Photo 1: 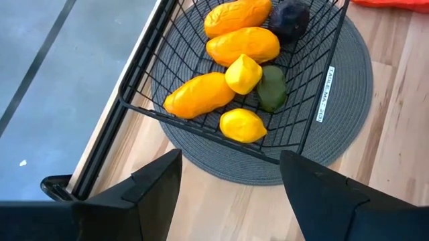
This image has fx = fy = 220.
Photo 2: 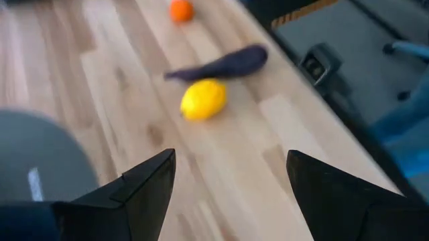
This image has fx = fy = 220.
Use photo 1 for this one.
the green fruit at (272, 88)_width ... 42 mm.
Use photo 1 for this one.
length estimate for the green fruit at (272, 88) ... 70 mm.
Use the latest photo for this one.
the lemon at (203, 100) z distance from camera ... 286 mm.
